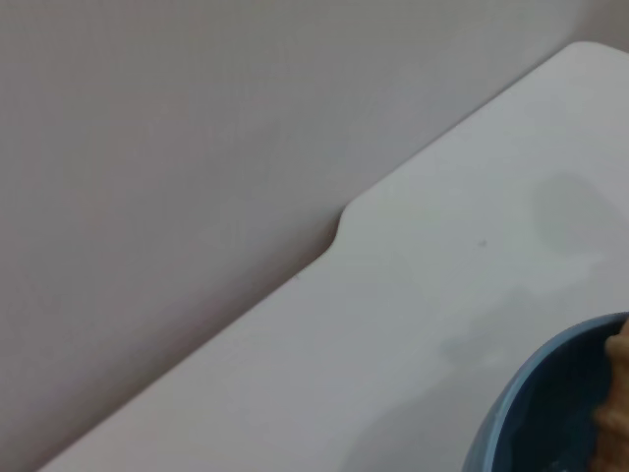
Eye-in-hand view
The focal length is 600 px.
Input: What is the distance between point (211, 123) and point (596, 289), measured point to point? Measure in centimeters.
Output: 27.9 centimeters
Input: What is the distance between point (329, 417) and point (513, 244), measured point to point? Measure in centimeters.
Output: 19.4 centimeters
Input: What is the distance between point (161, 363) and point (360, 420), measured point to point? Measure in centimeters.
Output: 14.0 centimeters
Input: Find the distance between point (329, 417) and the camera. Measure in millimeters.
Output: 347 millimeters
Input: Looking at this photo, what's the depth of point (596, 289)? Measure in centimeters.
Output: 40.9 centimeters
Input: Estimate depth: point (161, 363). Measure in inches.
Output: 15.8 inches
